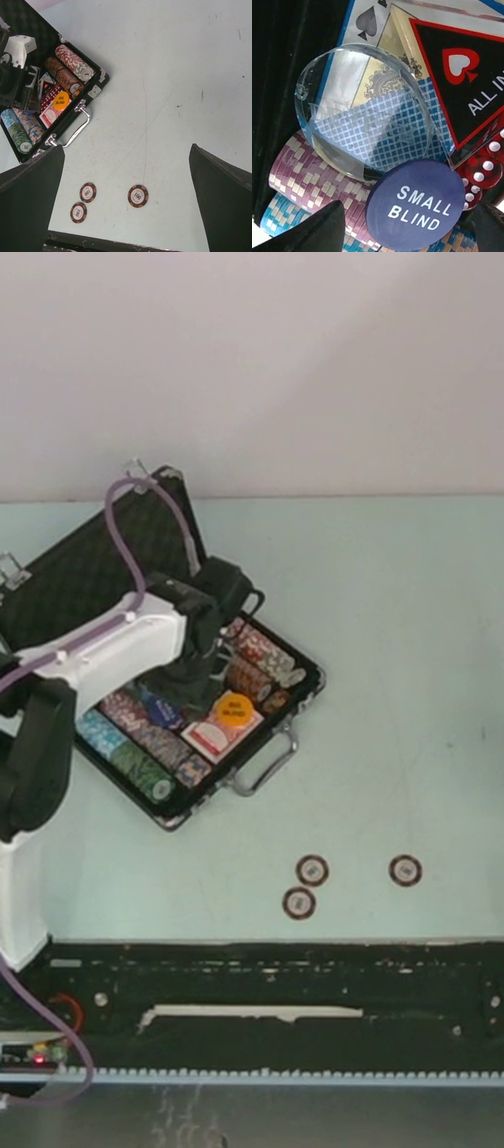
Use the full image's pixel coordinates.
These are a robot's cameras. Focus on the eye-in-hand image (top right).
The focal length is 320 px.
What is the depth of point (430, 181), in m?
0.137
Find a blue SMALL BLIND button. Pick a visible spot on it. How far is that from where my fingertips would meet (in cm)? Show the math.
Where the fingertips would meet: at (408, 208), depth ≈ 14.9 cm
Blue SMALL BLIND button: at (415, 204), depth ≈ 14.0 cm
Ahead = object depth - fingertip depth = 14.0 - 14.9 = -0.9 cm
Right of the fingertips ≈ 0.3 cm
Down from the fingertips ≈ -0.3 cm
Straight-line distance = √(ahead² + right² + down²) = √((-0.9)² + 0.3² + (-0.3)²) = 1.0 cm
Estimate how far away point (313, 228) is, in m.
0.106
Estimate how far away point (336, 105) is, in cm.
14.1
